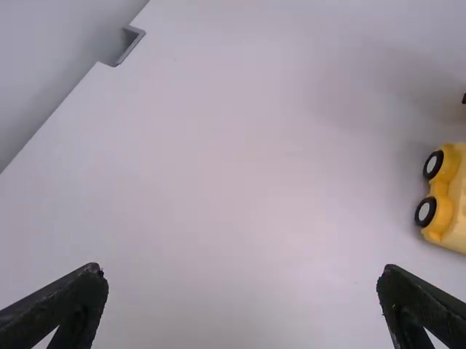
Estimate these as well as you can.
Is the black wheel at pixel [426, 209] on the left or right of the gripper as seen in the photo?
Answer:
right
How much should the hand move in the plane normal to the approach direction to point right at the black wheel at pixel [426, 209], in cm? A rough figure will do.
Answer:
16 right and 6 down
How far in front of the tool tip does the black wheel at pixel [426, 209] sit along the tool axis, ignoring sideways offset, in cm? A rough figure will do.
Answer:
14
